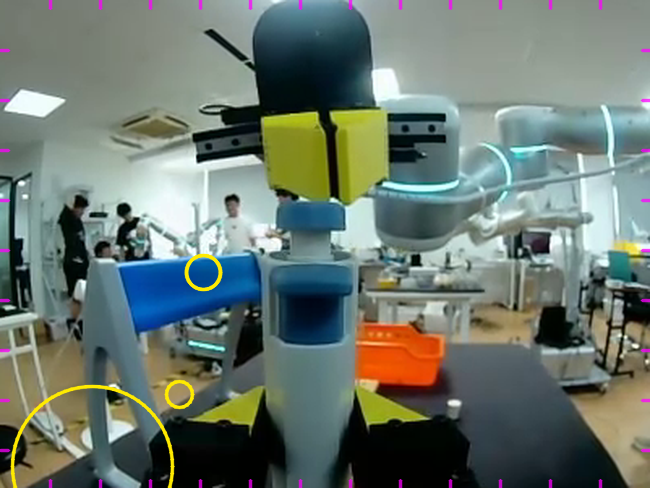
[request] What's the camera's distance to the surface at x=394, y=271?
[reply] Depth: 2.76m.
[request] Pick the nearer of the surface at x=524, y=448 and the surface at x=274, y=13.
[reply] The closer one is the surface at x=274, y=13.
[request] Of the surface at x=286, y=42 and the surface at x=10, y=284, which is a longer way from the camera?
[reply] the surface at x=10, y=284
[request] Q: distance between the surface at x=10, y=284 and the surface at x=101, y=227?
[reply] Looks like 1.97m.
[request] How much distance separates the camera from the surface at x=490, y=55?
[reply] About 2.46m.
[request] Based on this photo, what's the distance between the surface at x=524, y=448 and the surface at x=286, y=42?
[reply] Just about 0.53m.
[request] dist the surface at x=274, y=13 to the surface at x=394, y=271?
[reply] Around 2.69m.
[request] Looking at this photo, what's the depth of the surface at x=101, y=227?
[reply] 4.35m or so.
